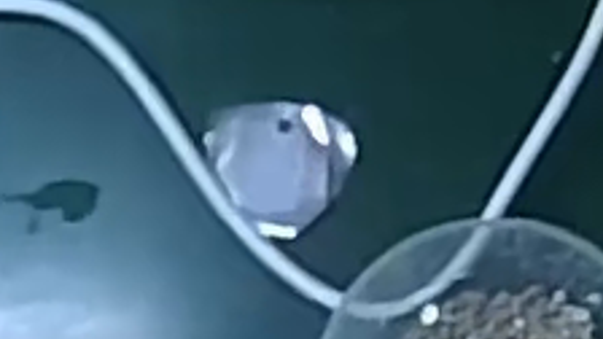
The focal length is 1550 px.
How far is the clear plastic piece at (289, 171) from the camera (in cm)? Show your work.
Edge pixels: (203, 149), (358, 149)
Physical span ≈ 3.3 cm
Span in pixels = 358 - 203 = 155 px
Distance = focal length * physical span / span in pixels = 1550 * 3.3 / 155 = 33.0 cm
